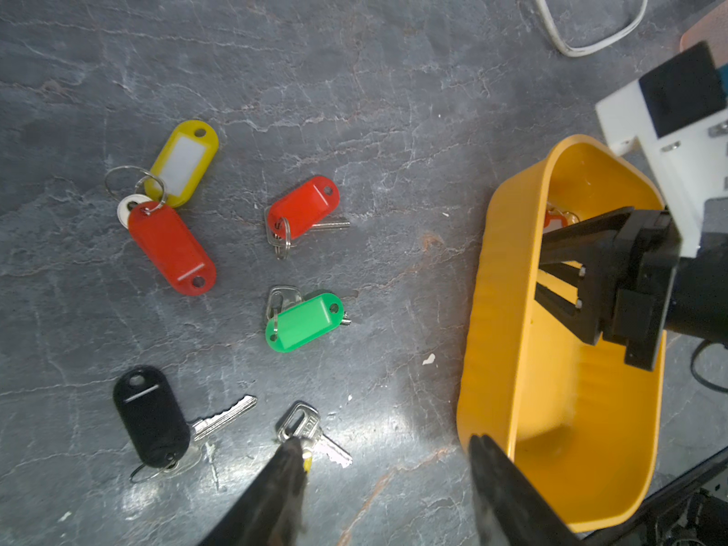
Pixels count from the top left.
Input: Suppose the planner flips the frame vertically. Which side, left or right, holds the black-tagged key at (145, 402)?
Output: left
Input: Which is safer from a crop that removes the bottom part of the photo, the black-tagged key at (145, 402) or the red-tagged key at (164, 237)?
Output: the red-tagged key
